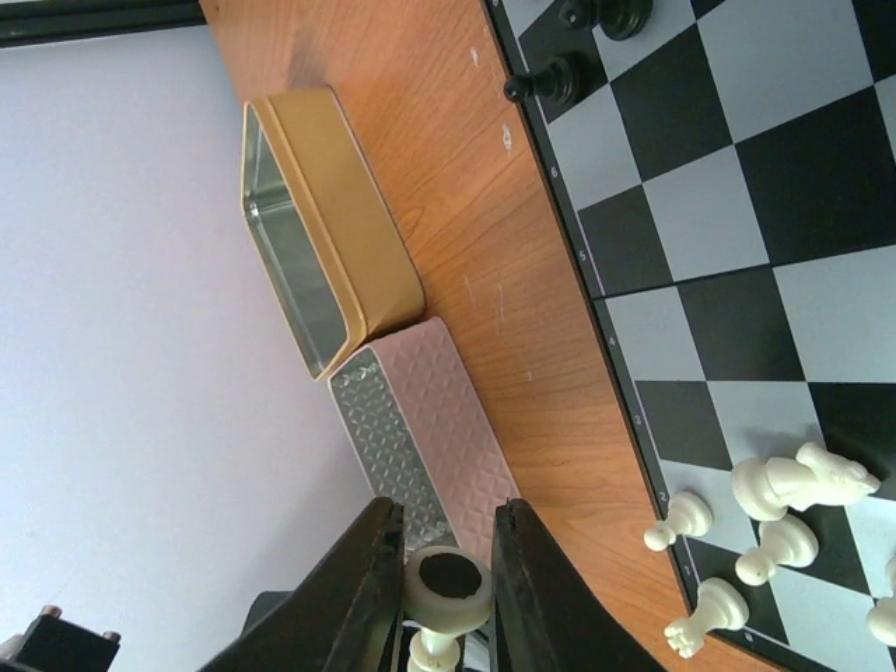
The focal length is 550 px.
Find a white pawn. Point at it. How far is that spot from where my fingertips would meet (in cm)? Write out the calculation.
Where the fingertips would meet: at (455, 520), depth ≈ 9.6 cm
White pawn: at (689, 517), depth ≈ 18.9 cm
Ahead = object depth − fingertip depth = 18.9 − 9.6 = 9.3 cm
Right of the fingertips ≈ 8.3 cm
Down from the fingertips ≈ 3.1 cm
Straight-line distance = √(ahead² + right² + down²) = √(9.3² + 8.3² + 3.1²) = 12.8 cm
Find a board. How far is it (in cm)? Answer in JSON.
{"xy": [720, 168], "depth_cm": 14.3}
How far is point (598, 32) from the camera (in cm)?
16.0
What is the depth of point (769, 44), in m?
0.122
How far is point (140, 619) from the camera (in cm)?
56.8
